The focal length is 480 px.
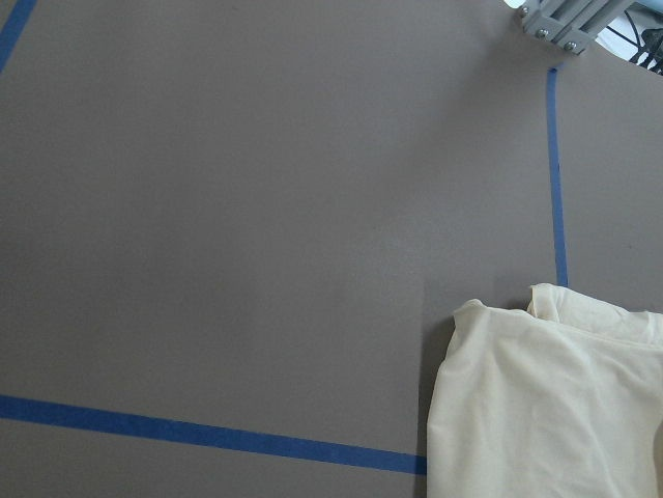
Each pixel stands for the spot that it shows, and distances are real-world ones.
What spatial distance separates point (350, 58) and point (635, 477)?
1.127ft

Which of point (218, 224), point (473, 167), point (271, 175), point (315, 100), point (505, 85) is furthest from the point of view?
point (505, 85)

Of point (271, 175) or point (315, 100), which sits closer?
point (271, 175)

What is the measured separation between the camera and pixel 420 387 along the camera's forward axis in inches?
11.63

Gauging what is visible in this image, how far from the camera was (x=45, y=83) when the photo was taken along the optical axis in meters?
0.279

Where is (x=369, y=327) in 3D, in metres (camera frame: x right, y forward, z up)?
(0.023, 0.296, -0.046)

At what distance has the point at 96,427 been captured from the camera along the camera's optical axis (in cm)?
23.2

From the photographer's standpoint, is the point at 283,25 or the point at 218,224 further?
the point at 283,25

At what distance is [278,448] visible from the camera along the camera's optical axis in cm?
25.5

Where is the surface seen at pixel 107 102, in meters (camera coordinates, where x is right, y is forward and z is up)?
(-0.134, 0.288, 0.089)

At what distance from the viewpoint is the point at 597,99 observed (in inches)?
17.45

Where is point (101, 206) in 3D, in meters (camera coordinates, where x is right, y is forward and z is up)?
(-0.128, 0.266, 0.025)

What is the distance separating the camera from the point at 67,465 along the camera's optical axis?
0.731 ft

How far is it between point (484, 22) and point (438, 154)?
156 millimetres

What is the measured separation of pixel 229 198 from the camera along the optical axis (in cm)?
29.3

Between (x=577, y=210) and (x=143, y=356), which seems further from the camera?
(x=577, y=210)

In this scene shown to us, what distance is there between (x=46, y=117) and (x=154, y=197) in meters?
0.075

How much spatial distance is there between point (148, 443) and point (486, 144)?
1.021ft

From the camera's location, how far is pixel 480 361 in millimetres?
293

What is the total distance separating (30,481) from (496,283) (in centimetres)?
29.3

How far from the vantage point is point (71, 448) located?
226mm

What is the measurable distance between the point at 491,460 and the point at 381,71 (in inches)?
10.93

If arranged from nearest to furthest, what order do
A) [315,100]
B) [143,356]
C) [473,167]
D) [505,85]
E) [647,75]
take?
[143,356]
[315,100]
[473,167]
[505,85]
[647,75]
